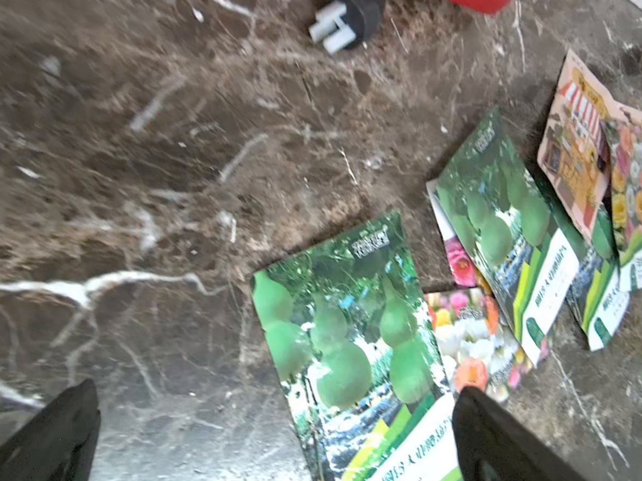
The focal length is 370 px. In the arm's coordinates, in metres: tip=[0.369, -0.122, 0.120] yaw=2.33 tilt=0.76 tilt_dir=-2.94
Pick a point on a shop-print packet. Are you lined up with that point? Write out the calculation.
Shop-print packet: pixel (571, 146)
Spot straight below the gripper: (179, 334)
Error right in the picture ~ 0.380 m
Error up in the picture ~ 0.139 m
Picture right, in the arm's axes = (cos(yaw), sin(yaw)) = (cos(2.33), sin(2.33)) = (-0.688, 0.725)
Picture up, in the arm's axes = (-sin(yaw), cos(yaw)) = (-0.725, -0.688)
Move = error right * picture right + error up * picture up = 0.380 * (-0.688, 0.725) + 0.139 * (-0.725, -0.688) = (-0.362, 0.180) m
Goal = tip + move = (0.369, -0.122) + (-0.362, 0.180) = (0.007, 0.058) m
Distance to move = sqrt((-0.362)**2 + 0.180**2) = 0.404 m
Lined up (within 0.02 m)? 0.404 >= 0.02, so no
